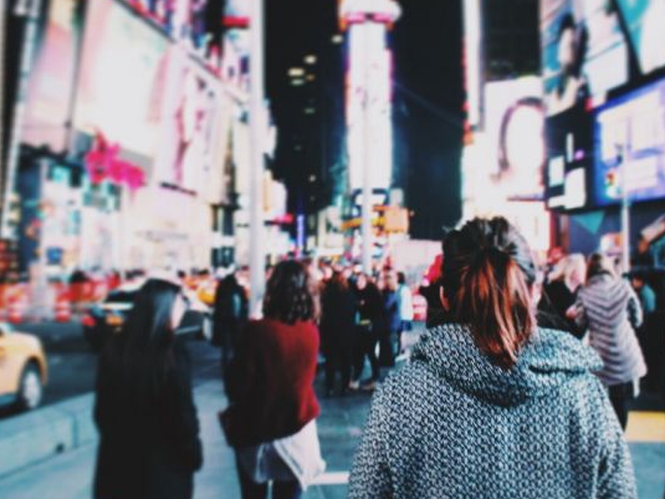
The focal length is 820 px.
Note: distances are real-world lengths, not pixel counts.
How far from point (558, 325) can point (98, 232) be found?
39325 mm

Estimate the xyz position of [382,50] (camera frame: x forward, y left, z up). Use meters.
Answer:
(73.08, -4.42, 17.68)

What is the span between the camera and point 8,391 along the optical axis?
1100cm

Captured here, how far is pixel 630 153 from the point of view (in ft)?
128

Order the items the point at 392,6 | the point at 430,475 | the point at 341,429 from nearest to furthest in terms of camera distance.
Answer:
the point at 430,475 → the point at 341,429 → the point at 392,6

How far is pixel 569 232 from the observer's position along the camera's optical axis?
49.6 m

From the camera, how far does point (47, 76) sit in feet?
109

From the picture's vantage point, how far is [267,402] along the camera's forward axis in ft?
15.0

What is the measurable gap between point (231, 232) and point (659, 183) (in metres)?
44.7

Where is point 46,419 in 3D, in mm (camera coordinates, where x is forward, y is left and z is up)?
(8677, 3026, -1802)

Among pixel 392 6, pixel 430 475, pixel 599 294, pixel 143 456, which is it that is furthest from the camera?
pixel 392 6

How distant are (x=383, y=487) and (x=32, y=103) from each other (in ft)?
109

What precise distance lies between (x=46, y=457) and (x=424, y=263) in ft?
88.0

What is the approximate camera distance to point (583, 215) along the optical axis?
153ft

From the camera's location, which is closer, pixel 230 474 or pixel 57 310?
pixel 230 474

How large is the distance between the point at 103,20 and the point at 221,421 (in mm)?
36970

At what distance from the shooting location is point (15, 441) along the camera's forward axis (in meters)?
7.92

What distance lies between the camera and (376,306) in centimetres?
1379

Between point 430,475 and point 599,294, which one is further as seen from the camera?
point 599,294

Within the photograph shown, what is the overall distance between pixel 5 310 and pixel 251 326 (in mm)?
27888

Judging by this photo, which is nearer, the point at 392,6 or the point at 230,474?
the point at 230,474

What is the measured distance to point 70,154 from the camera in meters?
36.1

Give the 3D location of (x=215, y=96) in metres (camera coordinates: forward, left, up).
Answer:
(61.86, 8.80, 11.51)
